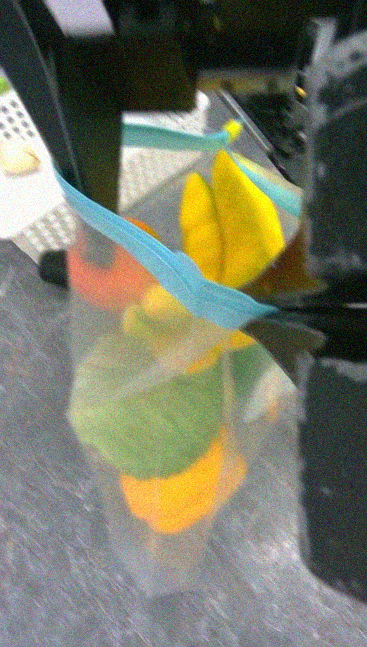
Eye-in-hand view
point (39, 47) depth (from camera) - 4.4 inches
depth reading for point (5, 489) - 14.6 inches
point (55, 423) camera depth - 15.4 inches
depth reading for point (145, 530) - 13.6 inches
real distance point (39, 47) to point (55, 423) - 13.7 inches
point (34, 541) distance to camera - 13.9 inches
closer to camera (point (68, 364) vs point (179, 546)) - Point (179, 546)
